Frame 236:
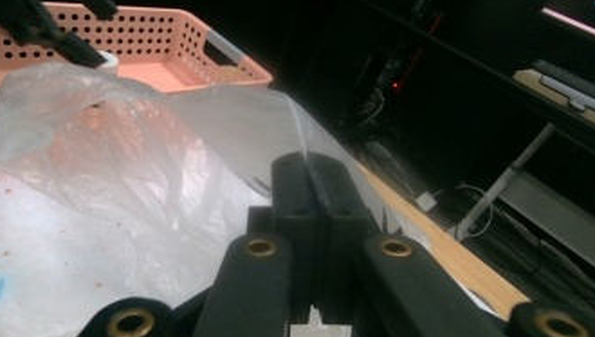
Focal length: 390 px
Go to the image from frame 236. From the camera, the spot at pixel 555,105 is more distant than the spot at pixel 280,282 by 0.911 m.
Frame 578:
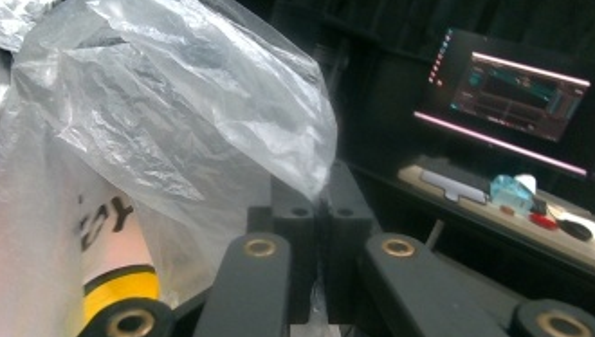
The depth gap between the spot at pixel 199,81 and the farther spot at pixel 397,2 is 1.859 m.
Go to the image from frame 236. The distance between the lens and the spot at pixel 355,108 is 1.940 m.
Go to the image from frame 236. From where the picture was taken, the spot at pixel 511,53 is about 1.691 m away.
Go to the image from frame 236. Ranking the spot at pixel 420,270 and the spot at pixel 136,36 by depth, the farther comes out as the spot at pixel 136,36.
